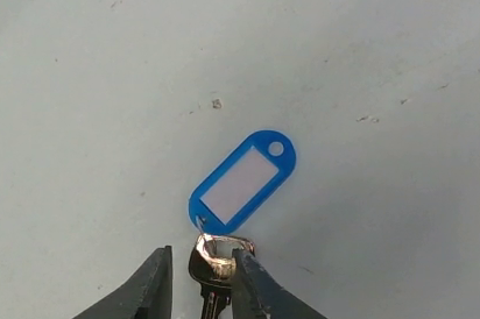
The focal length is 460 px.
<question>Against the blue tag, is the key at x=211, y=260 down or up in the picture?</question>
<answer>down</answer>
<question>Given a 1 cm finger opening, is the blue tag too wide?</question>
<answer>yes</answer>
